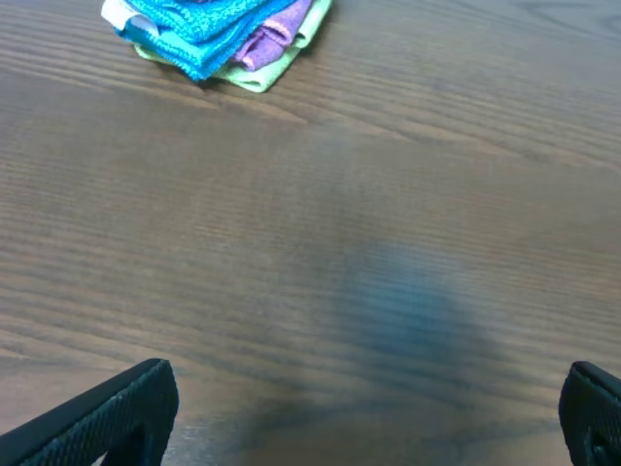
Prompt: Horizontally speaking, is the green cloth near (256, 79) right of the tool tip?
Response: No

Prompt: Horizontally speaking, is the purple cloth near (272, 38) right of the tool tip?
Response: No

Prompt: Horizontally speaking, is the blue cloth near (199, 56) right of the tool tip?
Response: No

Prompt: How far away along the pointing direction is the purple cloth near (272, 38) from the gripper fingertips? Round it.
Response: 25 centimeters

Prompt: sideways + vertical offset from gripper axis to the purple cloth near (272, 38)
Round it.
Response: 7 centimeters left, 7 centimeters up

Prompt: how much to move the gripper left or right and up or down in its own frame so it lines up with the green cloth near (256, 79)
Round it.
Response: 8 centimeters left, 4 centimeters up

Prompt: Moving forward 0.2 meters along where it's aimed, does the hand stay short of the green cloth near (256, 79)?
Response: Yes

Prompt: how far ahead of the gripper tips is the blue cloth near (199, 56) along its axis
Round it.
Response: 21 centimeters

